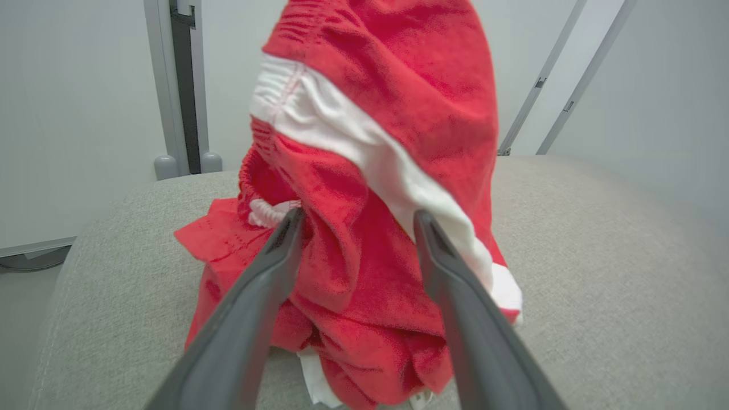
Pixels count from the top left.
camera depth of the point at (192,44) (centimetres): 45
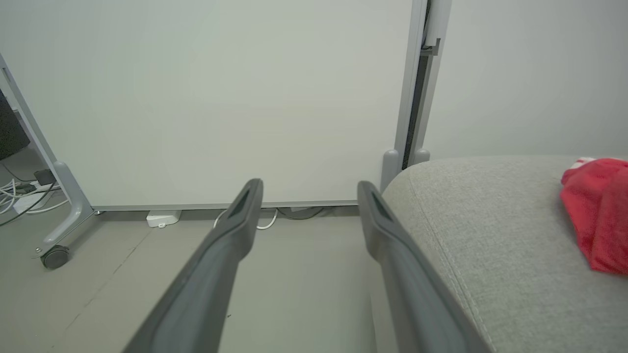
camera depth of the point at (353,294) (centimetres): 55
